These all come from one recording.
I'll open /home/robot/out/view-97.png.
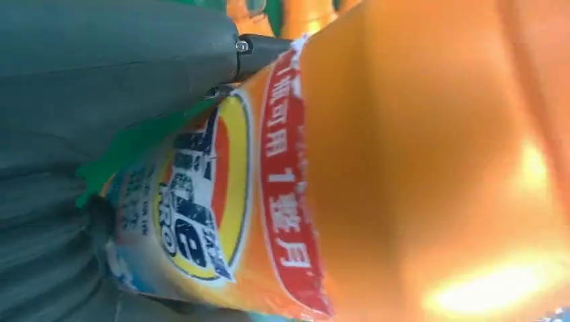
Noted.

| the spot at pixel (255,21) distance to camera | 26.0 cm |
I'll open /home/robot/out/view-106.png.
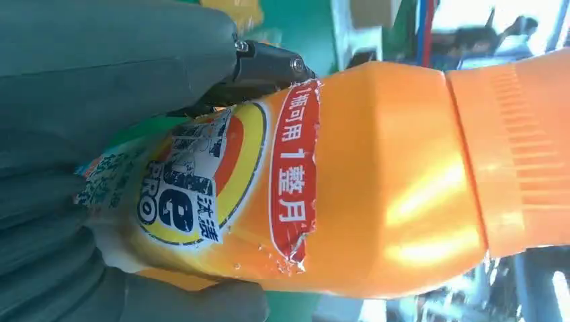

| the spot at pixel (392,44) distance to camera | 219.9 cm |
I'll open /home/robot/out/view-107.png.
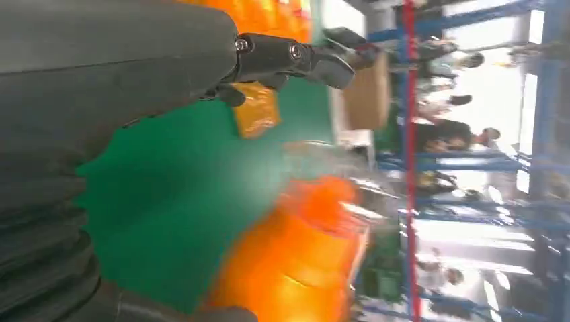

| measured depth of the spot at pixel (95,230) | 26.1 cm |
